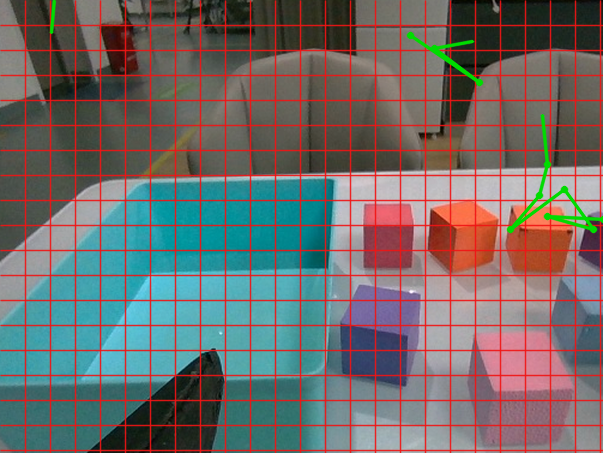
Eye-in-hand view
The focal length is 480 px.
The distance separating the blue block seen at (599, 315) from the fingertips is 15 inches.
